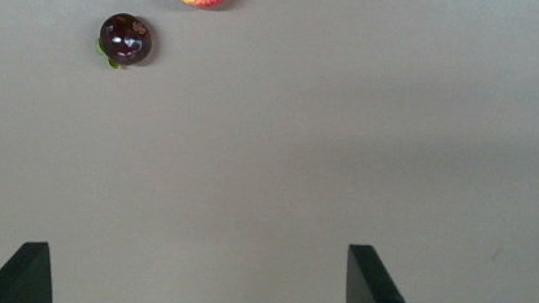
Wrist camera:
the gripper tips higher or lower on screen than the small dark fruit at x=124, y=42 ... lower
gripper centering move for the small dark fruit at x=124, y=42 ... 4.4 in left, 2.7 in up
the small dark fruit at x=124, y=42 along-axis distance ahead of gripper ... 16.3 in
